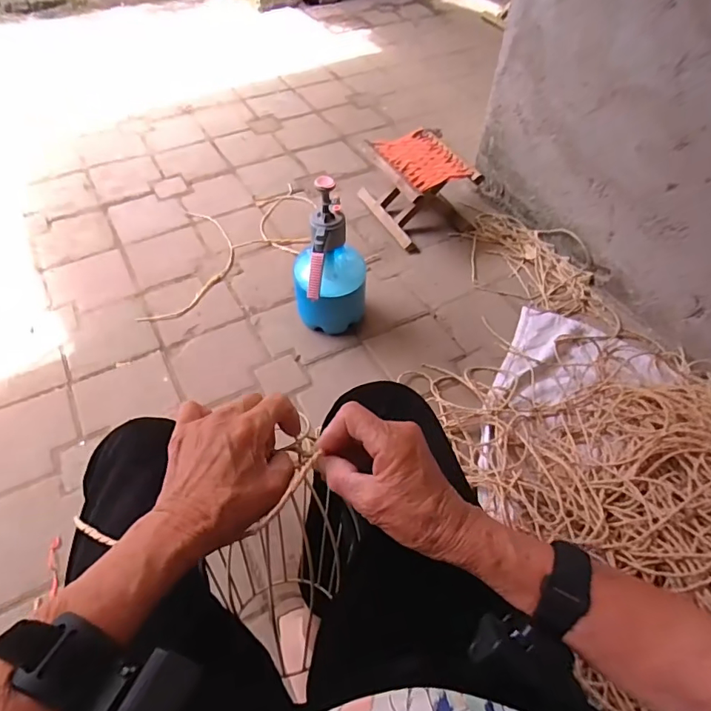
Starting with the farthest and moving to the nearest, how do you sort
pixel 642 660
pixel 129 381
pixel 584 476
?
pixel 129 381 → pixel 584 476 → pixel 642 660

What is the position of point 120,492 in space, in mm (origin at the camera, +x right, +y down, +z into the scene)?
(-199, 117, 412)

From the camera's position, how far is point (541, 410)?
41.20 inches

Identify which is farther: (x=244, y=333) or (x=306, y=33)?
(x=306, y=33)

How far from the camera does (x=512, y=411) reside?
100.5 cm

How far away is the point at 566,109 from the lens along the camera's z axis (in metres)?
1.167

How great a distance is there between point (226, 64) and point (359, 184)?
1.083 meters

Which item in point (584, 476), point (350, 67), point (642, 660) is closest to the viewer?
point (642, 660)

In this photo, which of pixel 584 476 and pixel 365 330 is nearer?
pixel 584 476

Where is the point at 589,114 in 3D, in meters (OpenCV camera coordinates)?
(0.541, -0.559, 1.125)

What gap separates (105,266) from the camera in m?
1.281

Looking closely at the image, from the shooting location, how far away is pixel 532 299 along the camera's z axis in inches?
50.13

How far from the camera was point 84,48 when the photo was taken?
2150 millimetres

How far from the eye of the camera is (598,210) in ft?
4.005

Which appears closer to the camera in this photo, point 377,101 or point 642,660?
point 642,660

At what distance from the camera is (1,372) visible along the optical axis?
1.055 m

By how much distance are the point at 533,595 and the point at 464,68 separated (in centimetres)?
240.0

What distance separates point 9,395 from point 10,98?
4.723 feet

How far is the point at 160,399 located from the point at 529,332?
2.847ft

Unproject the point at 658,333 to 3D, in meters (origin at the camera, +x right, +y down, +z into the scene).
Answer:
(0.761, -0.055, 1.221)

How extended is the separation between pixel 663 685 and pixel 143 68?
2487 millimetres

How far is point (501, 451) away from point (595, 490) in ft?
0.581

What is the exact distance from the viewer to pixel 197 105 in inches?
72.74
